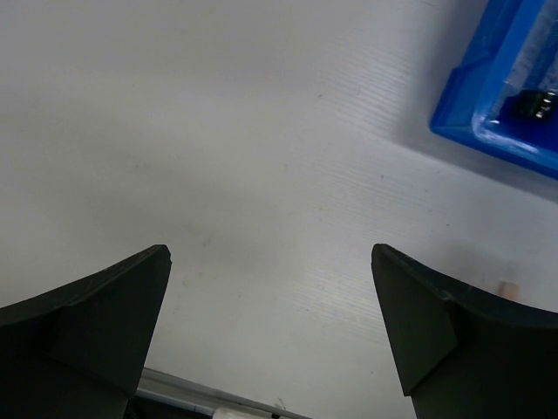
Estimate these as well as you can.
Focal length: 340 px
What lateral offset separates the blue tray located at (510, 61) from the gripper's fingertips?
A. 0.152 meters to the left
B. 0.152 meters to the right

B.

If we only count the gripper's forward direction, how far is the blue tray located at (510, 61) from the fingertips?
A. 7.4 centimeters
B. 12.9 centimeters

B.

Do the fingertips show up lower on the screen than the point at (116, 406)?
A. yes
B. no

B.

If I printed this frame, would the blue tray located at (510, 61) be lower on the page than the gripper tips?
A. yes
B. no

B.

